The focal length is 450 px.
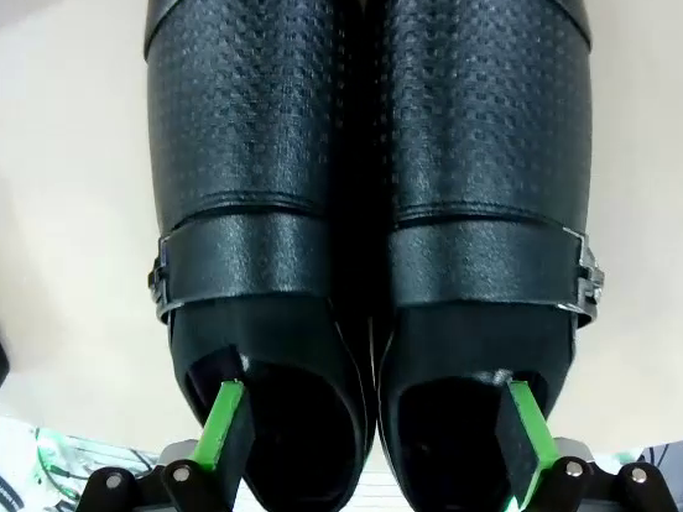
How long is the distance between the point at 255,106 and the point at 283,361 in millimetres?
69

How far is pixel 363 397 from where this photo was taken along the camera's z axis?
0.442ft

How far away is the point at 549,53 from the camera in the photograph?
0.110 meters

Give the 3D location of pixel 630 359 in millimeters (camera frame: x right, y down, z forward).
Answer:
(171, 61, 222)

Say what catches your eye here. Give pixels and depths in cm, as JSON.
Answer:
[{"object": "shoes", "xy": [251, 134], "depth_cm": 11.6}]

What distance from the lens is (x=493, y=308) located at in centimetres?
11.0

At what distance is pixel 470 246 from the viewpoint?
0.108m

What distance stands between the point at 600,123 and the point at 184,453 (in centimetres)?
19.6

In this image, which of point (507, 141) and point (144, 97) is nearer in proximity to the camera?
point (507, 141)

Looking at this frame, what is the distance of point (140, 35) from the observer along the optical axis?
16.5cm

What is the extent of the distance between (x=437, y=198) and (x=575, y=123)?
0.171ft

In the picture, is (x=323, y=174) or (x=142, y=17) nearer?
(x=323, y=174)

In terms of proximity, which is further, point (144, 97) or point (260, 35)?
point (144, 97)

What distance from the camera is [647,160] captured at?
0.547 ft

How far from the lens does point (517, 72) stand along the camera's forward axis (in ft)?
0.352

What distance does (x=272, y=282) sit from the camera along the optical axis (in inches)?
4.57

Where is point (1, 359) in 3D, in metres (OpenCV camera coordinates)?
(-0.271, 0.079, 0.276)

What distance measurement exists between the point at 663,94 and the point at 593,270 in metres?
0.105
